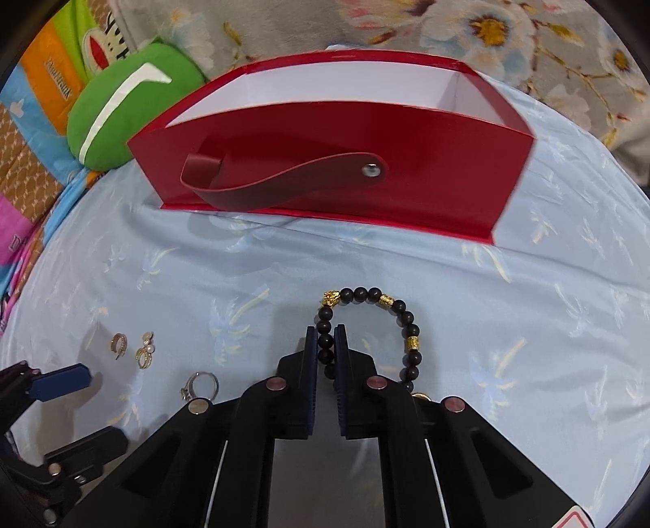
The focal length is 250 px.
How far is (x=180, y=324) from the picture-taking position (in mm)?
149

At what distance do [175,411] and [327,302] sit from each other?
0.12m

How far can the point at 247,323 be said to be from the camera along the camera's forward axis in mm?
145

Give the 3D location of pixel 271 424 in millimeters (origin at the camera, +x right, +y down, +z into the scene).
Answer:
(-16, 44, 63)

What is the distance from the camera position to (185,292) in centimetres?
16.3

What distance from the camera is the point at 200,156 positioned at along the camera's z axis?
15.2cm

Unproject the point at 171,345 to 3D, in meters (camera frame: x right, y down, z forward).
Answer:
(-0.104, 0.048, 0.141)

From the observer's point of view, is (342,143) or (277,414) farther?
(342,143)

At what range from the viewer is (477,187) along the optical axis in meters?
0.13

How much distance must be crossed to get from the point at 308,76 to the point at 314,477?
433 millimetres

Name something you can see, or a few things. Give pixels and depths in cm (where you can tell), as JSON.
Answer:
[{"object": "blue sheet", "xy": [528, 325], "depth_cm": 12.1}, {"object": "open red box", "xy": [406, 195], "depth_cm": 15.4}, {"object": "bracelet", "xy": [368, 325]}]

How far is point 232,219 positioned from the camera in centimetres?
19.7

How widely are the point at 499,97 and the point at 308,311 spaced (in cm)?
22.3

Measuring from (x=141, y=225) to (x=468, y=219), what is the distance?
1.031 ft

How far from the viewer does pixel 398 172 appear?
140mm

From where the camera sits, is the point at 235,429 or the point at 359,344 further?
the point at 359,344

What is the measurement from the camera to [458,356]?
0.12 m

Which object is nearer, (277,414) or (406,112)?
(277,414)
